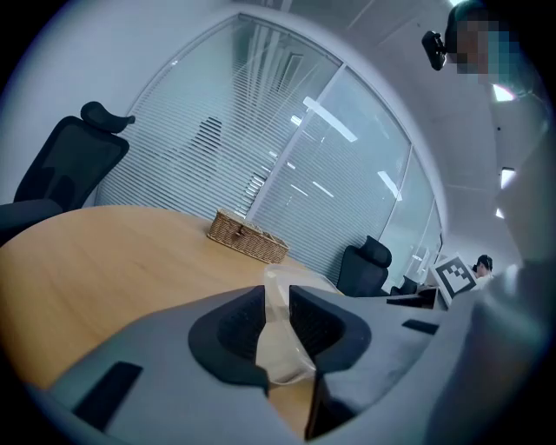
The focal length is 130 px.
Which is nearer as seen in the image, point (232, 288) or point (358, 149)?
point (232, 288)

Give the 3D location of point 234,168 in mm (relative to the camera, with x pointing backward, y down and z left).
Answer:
(-682, -303, 243)

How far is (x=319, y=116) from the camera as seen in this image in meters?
0.728

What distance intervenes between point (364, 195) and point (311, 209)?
1.644ft

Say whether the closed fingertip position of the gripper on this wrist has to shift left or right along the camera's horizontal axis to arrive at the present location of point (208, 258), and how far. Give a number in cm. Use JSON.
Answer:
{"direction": "left", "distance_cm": 18.8}

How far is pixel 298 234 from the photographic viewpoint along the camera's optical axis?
859 millimetres

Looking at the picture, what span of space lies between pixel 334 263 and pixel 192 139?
1301mm

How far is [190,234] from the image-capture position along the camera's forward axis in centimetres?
37.6

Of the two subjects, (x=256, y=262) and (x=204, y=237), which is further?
(x=256, y=262)

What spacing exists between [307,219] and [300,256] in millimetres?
267

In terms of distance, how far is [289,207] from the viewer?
31.87 inches

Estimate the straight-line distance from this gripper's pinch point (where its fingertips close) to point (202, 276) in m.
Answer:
0.218

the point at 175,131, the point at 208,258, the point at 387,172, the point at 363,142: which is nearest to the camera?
the point at 208,258

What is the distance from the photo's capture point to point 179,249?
272 mm

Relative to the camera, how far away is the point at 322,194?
846 mm

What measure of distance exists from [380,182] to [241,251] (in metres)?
1.229

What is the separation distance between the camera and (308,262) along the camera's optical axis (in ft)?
3.026

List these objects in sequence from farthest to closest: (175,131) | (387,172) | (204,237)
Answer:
1. (387,172)
2. (175,131)
3. (204,237)

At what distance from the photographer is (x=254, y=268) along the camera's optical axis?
1.338ft

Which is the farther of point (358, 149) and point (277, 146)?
point (358, 149)

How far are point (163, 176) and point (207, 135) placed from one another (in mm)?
341

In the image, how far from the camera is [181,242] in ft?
1.002

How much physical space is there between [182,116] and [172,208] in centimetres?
54.8

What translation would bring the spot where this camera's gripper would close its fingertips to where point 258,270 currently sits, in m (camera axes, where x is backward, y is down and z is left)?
(-0.296, 0.102, 0.070)

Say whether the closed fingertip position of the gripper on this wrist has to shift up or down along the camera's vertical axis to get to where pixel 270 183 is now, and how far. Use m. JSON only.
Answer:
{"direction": "up", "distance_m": 0.277}

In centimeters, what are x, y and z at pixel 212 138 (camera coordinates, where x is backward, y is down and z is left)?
(-61.9, -47.0, 36.5)

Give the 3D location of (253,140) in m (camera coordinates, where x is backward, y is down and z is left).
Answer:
(-0.675, -0.471, 0.140)
